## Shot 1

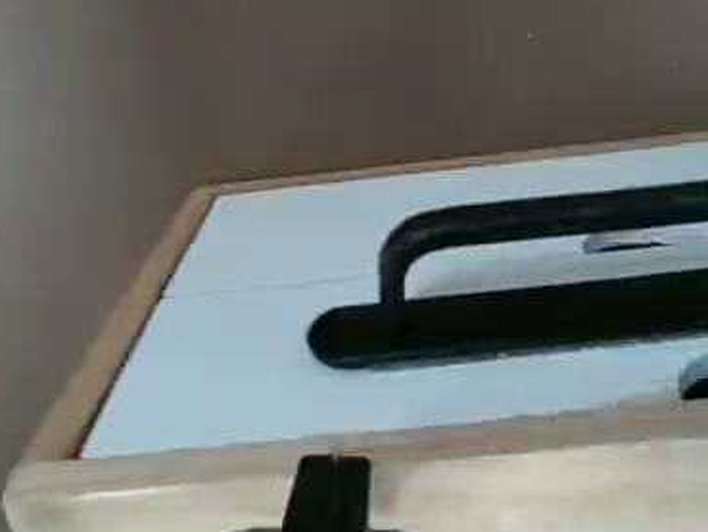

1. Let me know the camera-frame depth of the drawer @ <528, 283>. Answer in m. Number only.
0.212
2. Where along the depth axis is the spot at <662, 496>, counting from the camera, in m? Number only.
0.155
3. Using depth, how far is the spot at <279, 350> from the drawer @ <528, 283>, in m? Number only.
0.073
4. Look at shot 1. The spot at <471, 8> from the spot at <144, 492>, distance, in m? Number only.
0.242
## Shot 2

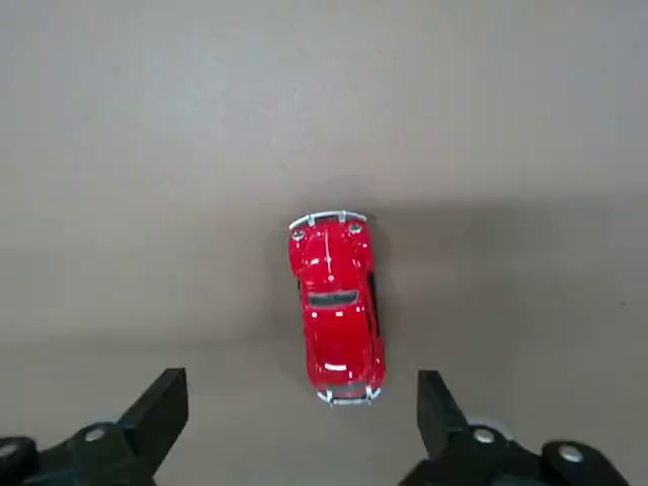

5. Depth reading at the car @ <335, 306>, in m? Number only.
0.200
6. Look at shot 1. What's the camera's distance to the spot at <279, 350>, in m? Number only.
0.207
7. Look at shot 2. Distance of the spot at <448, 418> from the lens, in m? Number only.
0.106
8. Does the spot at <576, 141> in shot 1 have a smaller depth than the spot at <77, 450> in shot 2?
no
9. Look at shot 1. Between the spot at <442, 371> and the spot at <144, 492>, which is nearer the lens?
spot at <144, 492>
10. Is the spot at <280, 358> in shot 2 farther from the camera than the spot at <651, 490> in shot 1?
yes
